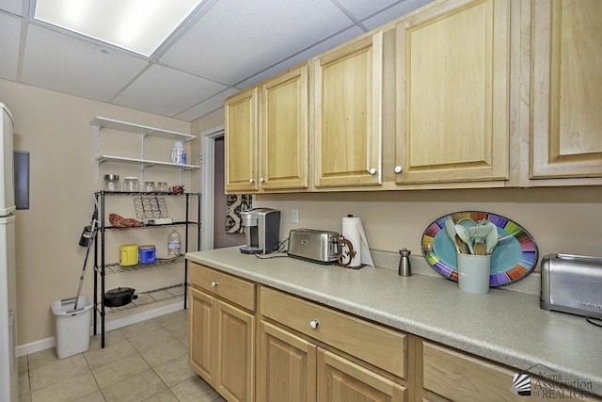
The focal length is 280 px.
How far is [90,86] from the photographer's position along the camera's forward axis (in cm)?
238

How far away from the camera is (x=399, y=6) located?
4.59ft

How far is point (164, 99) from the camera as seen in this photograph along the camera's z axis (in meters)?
2.69

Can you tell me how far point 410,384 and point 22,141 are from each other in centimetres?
322

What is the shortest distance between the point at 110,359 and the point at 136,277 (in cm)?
88

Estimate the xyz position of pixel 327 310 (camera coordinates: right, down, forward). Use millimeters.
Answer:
(112, 456, 1181)

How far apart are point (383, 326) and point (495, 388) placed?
0.34m

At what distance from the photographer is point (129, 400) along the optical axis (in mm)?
1851

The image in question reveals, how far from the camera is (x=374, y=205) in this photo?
1.74 m

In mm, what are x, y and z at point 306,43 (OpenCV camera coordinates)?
(32, -970, 1744)

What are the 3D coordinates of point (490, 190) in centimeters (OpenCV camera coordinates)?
(89, -5, 133)

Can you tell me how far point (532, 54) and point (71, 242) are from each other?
345 cm

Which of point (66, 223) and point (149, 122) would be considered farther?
point (149, 122)

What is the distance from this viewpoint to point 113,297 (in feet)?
8.53

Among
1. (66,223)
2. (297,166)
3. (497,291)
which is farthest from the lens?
(66,223)

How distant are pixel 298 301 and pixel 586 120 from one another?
1.23 m

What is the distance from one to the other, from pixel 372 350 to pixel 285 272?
2.08 feet

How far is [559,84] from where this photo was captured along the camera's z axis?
0.93 metres

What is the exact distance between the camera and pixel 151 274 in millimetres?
3137

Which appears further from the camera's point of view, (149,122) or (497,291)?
(149,122)

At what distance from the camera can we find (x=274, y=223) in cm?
214

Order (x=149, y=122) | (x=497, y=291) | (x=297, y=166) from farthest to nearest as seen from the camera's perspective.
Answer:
(x=149, y=122), (x=297, y=166), (x=497, y=291)
